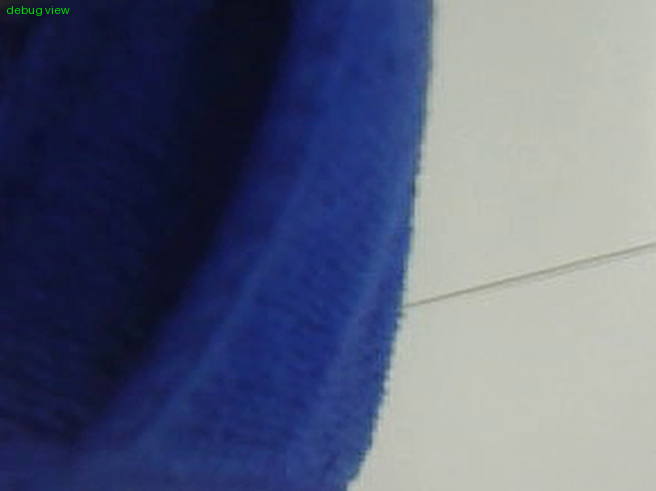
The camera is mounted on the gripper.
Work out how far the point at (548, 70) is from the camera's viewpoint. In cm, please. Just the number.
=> 47.6
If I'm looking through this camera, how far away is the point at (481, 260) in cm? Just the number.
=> 49.1
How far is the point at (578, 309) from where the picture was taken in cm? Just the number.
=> 49.9
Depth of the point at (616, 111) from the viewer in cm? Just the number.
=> 48.9
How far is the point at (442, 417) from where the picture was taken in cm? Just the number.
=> 49.8
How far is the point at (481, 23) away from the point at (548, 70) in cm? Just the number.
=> 3.1
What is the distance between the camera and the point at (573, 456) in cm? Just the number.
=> 52.0
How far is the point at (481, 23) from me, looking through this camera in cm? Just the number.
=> 46.3
